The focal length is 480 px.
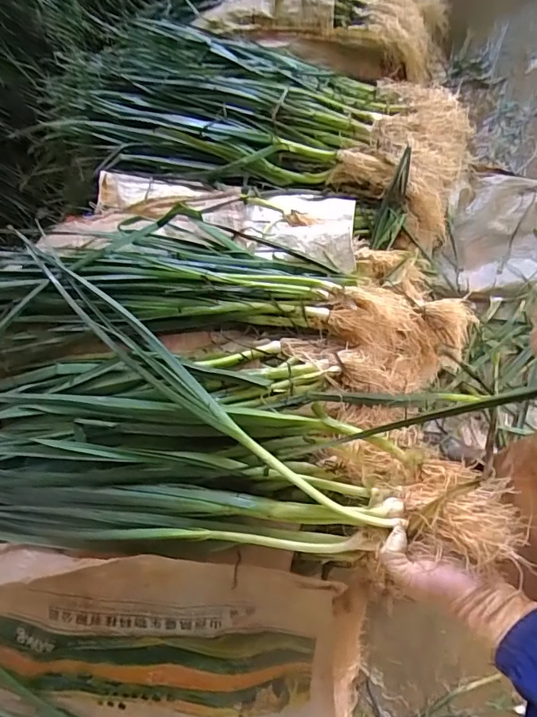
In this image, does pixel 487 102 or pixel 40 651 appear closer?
pixel 40 651

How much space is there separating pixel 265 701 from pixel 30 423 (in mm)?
500

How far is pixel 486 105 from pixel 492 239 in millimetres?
421

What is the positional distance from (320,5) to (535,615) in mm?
1212

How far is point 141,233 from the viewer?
77.5 cm

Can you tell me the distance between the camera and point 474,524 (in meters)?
0.442

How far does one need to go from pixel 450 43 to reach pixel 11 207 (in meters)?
1.331

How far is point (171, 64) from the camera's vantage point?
3.249 feet

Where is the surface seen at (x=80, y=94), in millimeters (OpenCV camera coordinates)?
(-397, -556, 1018)

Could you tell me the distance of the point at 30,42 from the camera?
118.8 centimetres

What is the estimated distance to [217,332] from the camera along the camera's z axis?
66.3 centimetres

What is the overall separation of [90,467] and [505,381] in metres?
1.080

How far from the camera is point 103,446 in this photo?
2.044 feet

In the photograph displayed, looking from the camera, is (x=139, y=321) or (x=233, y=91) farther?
(x=233, y=91)

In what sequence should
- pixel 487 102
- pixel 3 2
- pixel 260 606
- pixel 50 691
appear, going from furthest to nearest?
pixel 487 102, pixel 3 2, pixel 50 691, pixel 260 606

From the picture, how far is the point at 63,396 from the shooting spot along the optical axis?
0.652 meters

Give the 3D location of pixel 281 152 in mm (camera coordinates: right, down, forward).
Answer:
(25, -389, 910)

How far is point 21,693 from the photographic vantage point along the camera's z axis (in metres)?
0.691

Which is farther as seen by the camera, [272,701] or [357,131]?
[357,131]

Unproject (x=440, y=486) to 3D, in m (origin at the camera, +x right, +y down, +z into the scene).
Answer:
(0.173, 0.129, 0.487)

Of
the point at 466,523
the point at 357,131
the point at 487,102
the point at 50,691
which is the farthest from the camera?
the point at 487,102

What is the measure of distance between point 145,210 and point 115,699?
0.756 m

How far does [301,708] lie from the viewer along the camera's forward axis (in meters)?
0.672
